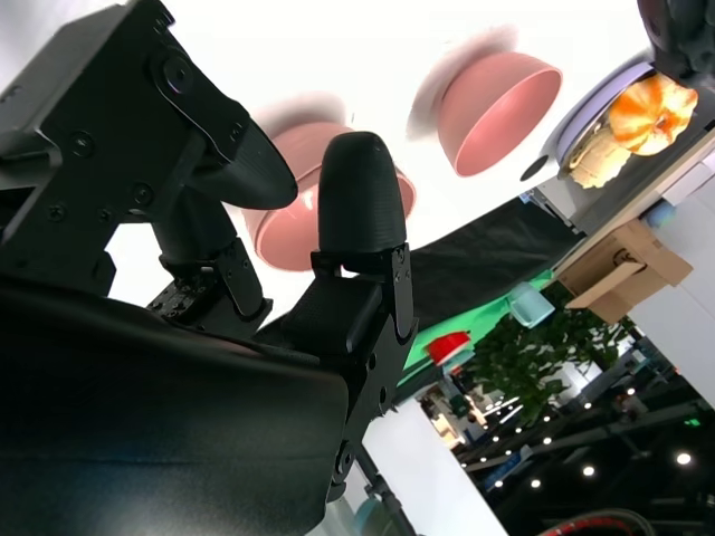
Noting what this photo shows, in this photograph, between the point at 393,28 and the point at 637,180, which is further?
the point at 637,180

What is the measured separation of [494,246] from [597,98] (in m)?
0.453

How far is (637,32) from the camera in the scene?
21.97 inches

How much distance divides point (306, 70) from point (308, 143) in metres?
0.046

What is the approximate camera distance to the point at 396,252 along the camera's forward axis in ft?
0.415

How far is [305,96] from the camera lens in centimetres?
30.1

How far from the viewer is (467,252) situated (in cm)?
101.9

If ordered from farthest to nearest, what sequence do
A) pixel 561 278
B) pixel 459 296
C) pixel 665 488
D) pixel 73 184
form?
1. pixel 665 488
2. pixel 561 278
3. pixel 459 296
4. pixel 73 184

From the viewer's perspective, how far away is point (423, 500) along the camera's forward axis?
2210 mm

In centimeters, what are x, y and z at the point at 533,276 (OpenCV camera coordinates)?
(40.3, 1.1, 102.5)

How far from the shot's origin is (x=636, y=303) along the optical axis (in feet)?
6.387

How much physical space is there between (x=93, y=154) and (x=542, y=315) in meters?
1.043

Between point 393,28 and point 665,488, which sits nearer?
point 393,28

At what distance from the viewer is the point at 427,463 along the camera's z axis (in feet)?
7.494

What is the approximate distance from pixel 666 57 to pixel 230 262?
22.8 cm

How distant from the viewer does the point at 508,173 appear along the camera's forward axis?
2.309 ft

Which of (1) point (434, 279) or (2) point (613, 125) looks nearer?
(2) point (613, 125)

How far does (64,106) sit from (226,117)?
0.104 ft

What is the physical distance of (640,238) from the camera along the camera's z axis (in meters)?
1.794

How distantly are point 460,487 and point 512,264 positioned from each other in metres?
1.687

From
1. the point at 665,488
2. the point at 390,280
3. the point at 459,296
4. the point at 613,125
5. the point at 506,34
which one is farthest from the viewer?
the point at 665,488

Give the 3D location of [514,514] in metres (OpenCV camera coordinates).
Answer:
(1.732, 2.734, 4.911)

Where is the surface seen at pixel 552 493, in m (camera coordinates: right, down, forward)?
(2.155, 2.490, 4.900)
